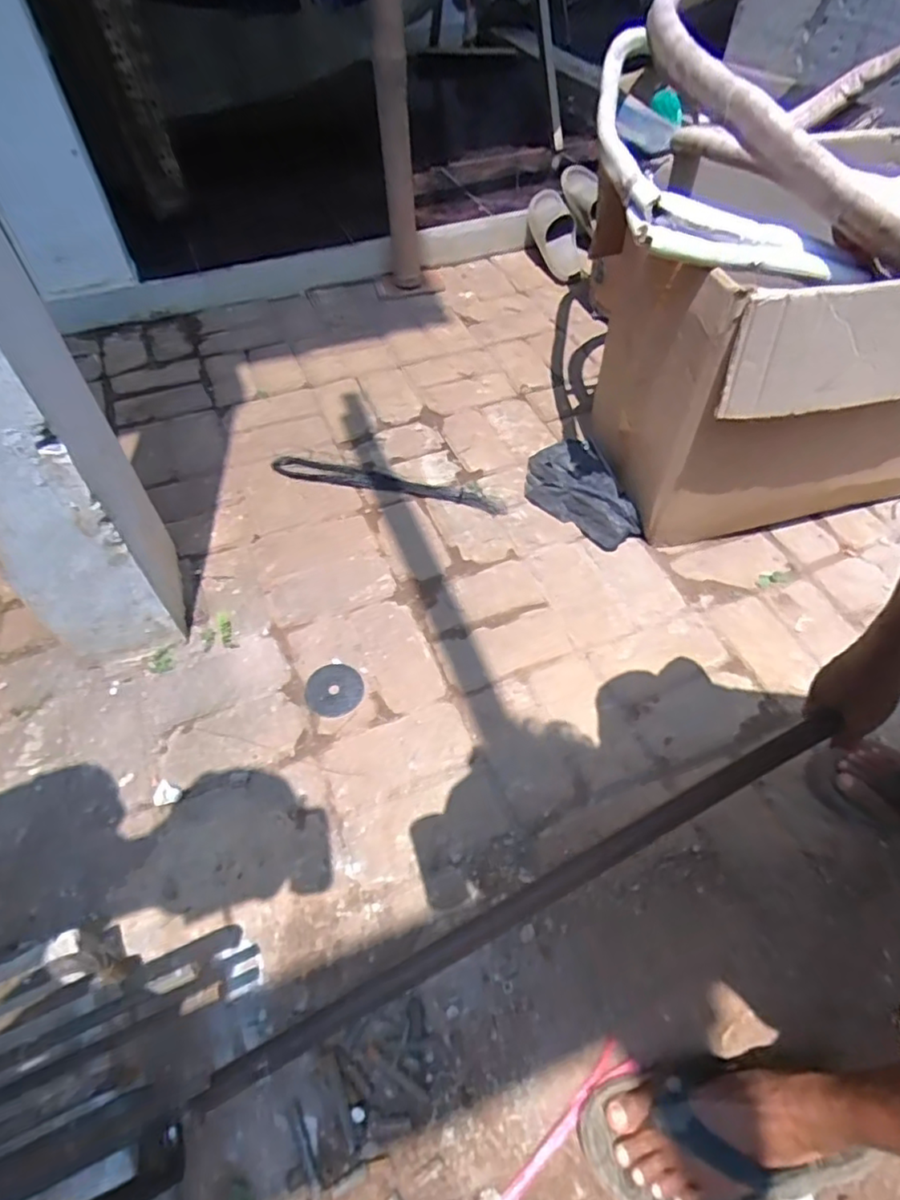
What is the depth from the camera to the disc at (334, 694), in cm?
93.6
